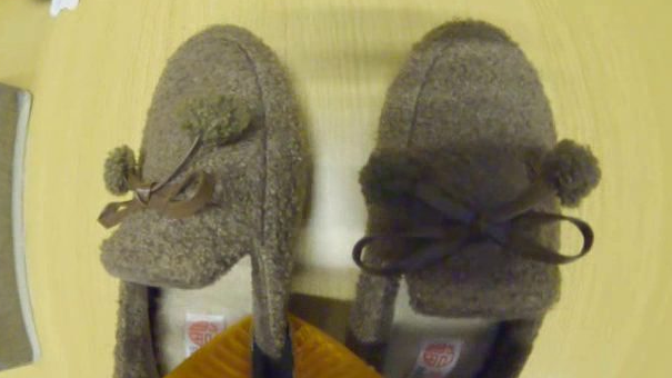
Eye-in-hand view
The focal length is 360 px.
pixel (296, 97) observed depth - 19.2 cm.
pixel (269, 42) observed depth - 19.5 cm.
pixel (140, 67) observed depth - 20.2 cm.
